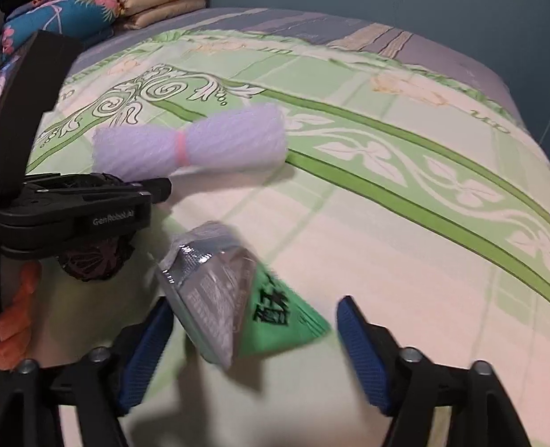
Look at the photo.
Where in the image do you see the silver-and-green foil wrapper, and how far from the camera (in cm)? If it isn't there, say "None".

230,299, 9.8 centimeters

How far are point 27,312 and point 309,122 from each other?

26.8 centimeters

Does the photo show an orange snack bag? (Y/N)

N

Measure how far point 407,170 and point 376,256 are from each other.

8.6 centimeters

